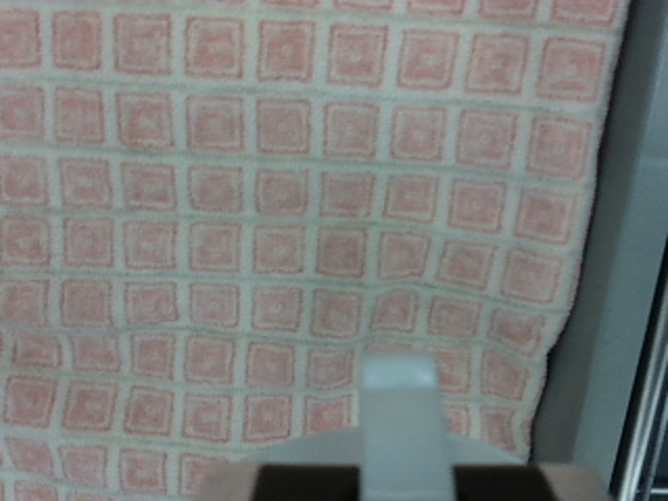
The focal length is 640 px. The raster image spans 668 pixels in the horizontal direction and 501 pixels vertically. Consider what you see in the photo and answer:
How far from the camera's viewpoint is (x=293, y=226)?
221 millimetres

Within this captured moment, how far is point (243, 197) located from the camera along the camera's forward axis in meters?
0.22

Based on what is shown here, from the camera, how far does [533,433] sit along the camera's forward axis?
0.24 meters

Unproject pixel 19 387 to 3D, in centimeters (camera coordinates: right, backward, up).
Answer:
(-12.0, -23.8, -5.1)

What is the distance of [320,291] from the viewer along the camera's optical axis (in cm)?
22.7

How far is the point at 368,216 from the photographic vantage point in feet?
0.72

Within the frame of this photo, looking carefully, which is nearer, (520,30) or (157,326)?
(520,30)

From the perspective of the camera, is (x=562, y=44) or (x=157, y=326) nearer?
(x=562, y=44)

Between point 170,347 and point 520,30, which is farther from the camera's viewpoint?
point 170,347

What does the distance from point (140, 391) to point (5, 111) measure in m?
0.11

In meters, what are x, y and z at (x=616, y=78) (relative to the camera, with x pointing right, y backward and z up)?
(0.085, -0.200, 0.053)

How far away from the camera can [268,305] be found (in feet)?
0.76

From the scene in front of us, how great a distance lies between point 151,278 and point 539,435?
0.506 feet

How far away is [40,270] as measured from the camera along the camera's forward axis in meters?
0.23

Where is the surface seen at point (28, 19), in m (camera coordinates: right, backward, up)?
(-0.099, -0.200, 0.072)

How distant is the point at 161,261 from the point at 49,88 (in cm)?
6.7

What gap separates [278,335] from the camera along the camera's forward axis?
23.2 centimetres

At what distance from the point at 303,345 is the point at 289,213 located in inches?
1.91

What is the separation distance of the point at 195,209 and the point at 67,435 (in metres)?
0.10

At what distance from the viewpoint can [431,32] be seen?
19.9 centimetres

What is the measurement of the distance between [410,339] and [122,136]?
0.12 m
